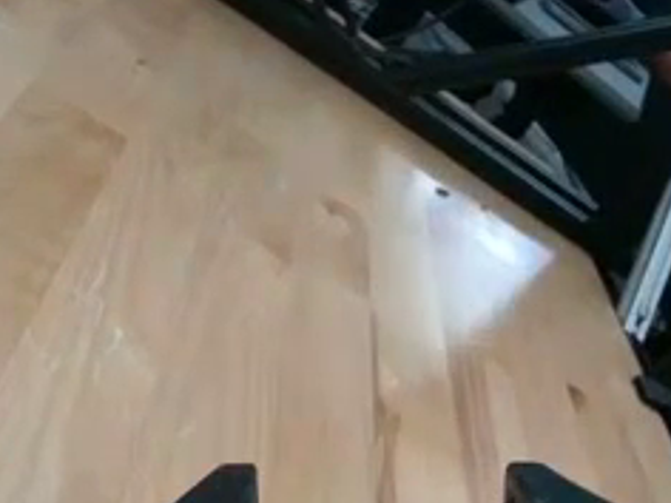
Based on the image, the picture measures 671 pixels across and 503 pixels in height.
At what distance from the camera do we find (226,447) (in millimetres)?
306

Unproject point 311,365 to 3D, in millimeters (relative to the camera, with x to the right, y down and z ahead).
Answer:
(-10, 47, 377)

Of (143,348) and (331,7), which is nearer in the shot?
(143,348)

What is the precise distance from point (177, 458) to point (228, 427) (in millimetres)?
31

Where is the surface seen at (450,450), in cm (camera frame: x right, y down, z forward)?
(4.9, 8.6, 39.4)

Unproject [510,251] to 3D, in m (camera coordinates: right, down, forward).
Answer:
(0.118, 0.001, 0.639)

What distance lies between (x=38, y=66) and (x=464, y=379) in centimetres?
24.9

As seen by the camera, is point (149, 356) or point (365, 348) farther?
point (365, 348)

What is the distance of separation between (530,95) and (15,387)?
0.656 meters

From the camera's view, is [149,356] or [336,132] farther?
[336,132]

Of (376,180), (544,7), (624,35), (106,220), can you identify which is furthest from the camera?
(544,7)

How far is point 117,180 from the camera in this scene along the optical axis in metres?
0.391

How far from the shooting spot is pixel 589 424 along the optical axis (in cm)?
50.5

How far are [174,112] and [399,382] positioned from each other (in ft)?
0.593

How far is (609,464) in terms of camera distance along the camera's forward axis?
48.2 centimetres

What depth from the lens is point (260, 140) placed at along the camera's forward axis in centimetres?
51.5

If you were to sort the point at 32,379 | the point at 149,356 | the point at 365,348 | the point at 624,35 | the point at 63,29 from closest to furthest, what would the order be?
the point at 32,379
the point at 149,356
the point at 365,348
the point at 63,29
the point at 624,35

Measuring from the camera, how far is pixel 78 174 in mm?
376

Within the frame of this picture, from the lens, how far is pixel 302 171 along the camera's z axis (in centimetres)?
51.8

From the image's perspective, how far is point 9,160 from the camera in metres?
0.353

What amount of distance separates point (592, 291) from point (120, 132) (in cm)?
39.9

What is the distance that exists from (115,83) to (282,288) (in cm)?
13.8

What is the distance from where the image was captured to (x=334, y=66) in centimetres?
70.9
